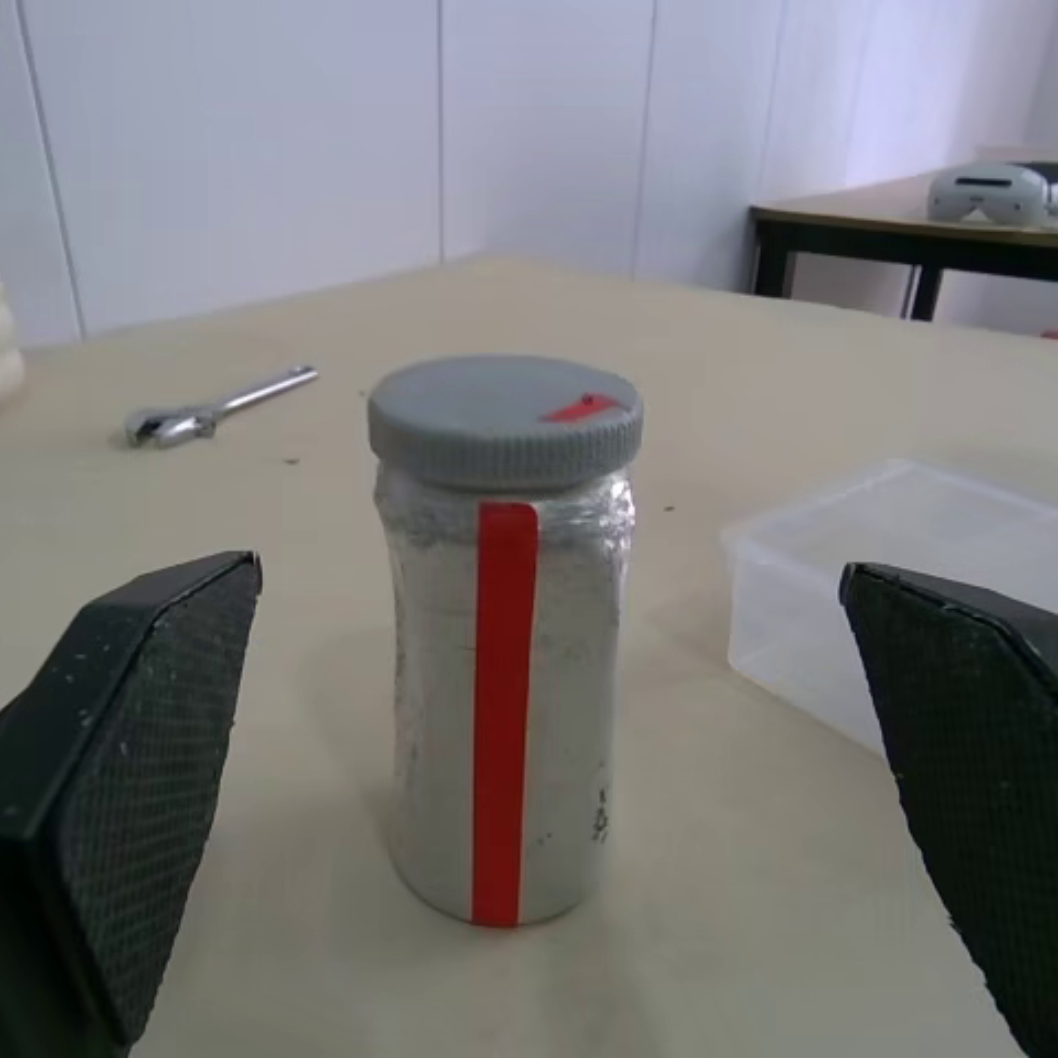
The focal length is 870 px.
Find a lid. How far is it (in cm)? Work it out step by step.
Pixel: (501, 424)
Opposite edges: (369, 423), (642, 423)
Apparent size = 642 - 369 = 273 px
Physical size ≈ 4.7 cm
Depth = focal length × physical size / apparent size = 870 × 4.7 / 273 = 15.0 cm
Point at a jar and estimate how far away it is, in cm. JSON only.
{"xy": [505, 508], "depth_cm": 14.5}
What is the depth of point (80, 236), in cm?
60.1
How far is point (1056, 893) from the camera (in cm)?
6.6
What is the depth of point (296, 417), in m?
0.464
